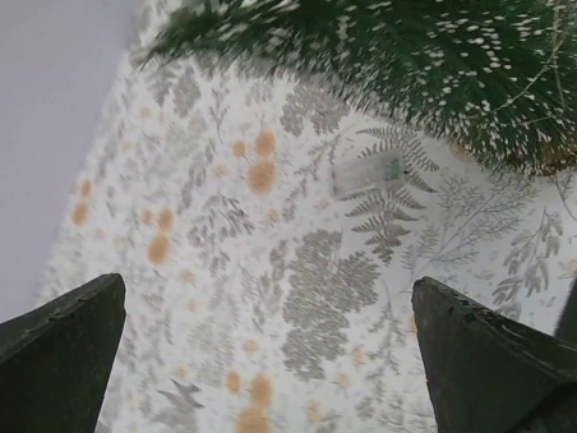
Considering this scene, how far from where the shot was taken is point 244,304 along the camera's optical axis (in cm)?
56.1

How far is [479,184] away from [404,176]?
0.072 meters

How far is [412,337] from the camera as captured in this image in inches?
17.71

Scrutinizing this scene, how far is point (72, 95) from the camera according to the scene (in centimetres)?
76.0

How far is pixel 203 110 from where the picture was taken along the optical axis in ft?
2.190

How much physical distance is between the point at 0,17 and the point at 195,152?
32.0cm

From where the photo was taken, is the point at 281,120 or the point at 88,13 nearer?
the point at 281,120

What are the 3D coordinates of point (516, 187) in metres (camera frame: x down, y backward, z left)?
(-0.025, -0.430, -0.195)

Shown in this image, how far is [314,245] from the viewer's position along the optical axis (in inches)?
20.76

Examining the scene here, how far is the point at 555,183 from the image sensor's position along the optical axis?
1.359 ft

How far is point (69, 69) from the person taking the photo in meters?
0.745

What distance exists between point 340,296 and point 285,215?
4.52 inches

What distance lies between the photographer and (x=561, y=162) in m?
0.403

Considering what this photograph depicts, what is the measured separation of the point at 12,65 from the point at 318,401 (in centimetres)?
60.3

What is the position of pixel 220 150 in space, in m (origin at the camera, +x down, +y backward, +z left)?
(-0.084, -0.635, 0.087)

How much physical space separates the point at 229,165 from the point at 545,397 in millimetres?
562

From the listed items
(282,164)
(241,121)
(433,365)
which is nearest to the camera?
(433,365)

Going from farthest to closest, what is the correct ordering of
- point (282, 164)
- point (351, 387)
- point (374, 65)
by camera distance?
point (282, 164) > point (351, 387) > point (374, 65)

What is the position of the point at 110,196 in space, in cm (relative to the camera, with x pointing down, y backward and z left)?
(-3.1, -74.2, 26.9)

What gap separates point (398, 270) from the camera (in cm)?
47.1

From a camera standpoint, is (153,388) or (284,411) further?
(153,388)

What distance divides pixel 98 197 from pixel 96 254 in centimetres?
9.1

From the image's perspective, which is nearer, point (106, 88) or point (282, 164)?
point (282, 164)
